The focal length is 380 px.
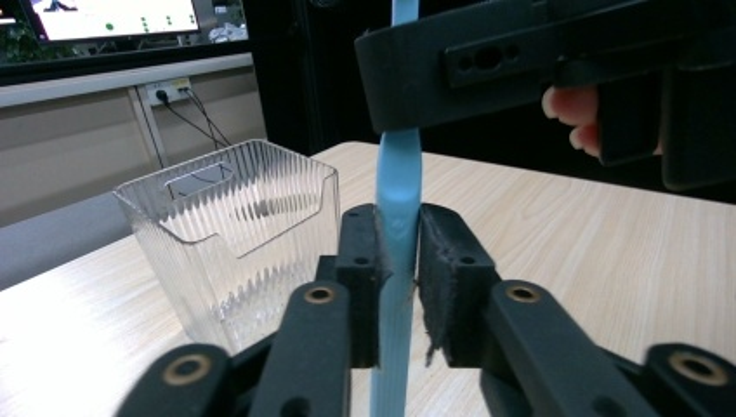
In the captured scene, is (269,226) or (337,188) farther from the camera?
(269,226)

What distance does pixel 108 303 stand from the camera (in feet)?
1.029

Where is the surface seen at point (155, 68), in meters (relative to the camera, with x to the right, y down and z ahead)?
(-0.757, -0.498, 1.330)

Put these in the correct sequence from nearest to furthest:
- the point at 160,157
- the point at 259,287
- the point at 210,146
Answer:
the point at 259,287
the point at 160,157
the point at 210,146

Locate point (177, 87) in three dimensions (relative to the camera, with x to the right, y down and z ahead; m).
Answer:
(-0.718, -0.457, 1.413)

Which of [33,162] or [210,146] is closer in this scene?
[33,162]

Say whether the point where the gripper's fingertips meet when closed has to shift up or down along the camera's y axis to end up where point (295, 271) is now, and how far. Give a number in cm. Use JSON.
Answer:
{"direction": "down", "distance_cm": 3.3}

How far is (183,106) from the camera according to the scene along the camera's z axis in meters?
1.462

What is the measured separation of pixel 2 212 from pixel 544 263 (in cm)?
154.7

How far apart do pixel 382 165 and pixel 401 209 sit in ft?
0.038

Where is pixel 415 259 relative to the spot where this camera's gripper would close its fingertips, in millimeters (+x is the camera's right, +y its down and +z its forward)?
(2, 5, -18)

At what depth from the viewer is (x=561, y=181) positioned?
462 millimetres

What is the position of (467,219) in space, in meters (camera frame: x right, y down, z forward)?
(0.104, 0.011, 0.394)

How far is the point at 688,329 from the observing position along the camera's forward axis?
0.249 metres

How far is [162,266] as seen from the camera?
0.743ft

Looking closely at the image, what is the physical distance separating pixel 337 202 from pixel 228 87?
4.976 feet

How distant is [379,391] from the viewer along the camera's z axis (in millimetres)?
96

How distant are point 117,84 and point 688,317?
1550mm

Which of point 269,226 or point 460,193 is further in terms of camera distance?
point 460,193

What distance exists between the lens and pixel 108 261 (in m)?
0.370

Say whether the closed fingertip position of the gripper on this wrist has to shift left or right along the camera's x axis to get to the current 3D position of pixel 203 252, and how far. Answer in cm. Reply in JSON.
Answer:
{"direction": "left", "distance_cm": 9.1}

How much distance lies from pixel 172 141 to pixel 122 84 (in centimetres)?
27.0

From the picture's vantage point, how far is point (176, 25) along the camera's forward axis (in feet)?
5.370

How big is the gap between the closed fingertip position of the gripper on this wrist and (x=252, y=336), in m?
0.157

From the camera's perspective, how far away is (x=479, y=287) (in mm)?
71

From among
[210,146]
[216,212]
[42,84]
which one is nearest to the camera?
[216,212]

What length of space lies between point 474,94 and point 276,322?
209 millimetres
